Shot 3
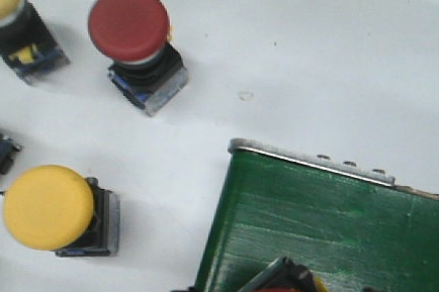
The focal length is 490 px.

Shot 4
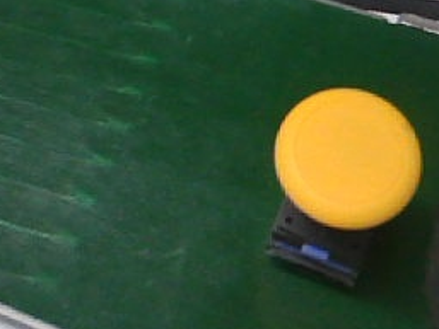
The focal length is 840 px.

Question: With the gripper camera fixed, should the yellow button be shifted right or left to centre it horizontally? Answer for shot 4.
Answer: left

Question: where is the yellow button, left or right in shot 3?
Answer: left

